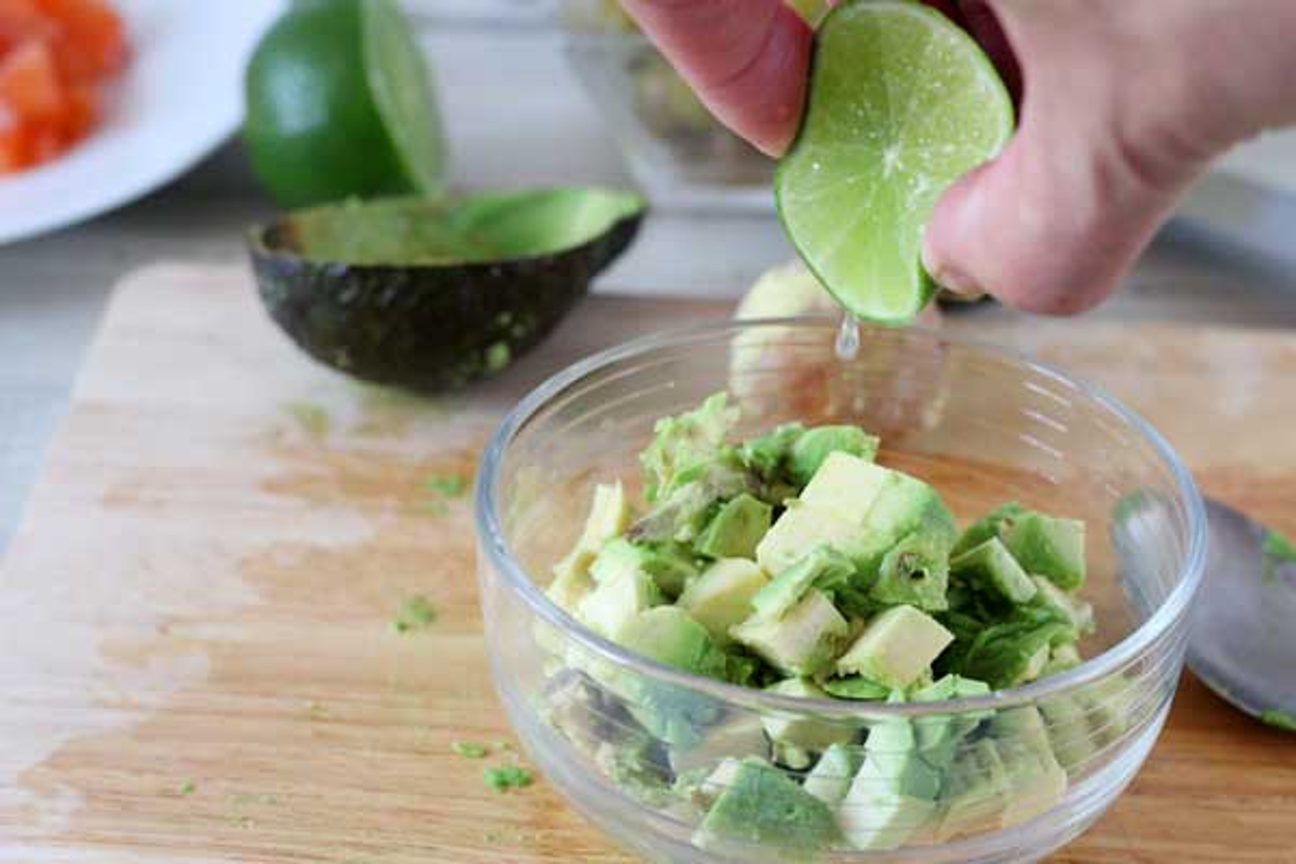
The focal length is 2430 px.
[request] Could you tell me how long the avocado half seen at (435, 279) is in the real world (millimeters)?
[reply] 86 millimetres.
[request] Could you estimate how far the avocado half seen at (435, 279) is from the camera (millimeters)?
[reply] 560 millimetres.
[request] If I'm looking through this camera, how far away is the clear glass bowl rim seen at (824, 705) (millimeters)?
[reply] 394 millimetres.
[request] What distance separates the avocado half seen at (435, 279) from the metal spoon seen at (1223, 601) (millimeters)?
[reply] 191 millimetres.
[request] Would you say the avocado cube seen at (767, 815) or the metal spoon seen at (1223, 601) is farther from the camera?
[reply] The metal spoon.
